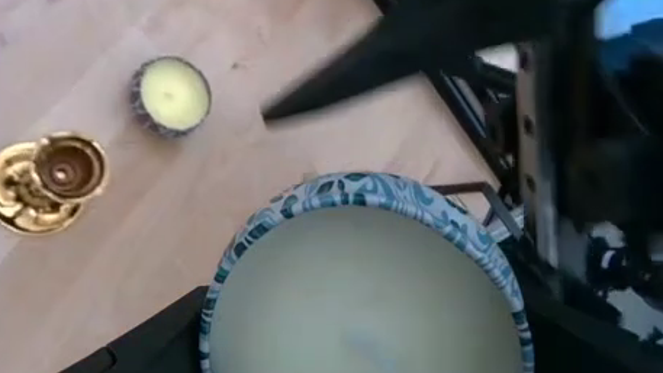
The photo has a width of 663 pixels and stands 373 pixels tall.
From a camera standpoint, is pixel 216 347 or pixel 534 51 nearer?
pixel 216 347

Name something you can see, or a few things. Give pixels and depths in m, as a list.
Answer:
- pale-green tealight (173, 95): 0.371 m

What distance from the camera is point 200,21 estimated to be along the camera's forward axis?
42.0cm

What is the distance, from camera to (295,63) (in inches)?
18.95

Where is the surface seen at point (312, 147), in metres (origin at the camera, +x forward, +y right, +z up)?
(0.489, -0.020, 0.040)

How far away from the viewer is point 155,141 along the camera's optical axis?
0.39 metres

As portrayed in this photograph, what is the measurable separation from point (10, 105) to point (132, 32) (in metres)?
0.11

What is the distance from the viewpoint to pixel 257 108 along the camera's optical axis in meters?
0.45

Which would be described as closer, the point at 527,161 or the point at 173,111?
the point at 527,161

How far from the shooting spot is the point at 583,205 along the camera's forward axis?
151 millimetres

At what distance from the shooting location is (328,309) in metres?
0.09

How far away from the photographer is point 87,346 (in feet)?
1.12

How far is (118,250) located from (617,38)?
1.141 ft

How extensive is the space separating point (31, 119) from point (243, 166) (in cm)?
17.4

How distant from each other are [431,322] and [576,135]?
0.295 feet

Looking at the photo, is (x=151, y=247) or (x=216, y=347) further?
(x=151, y=247)

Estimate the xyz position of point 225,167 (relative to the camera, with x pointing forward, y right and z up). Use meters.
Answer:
(0.426, -0.097, 0.017)

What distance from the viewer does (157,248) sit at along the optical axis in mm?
382
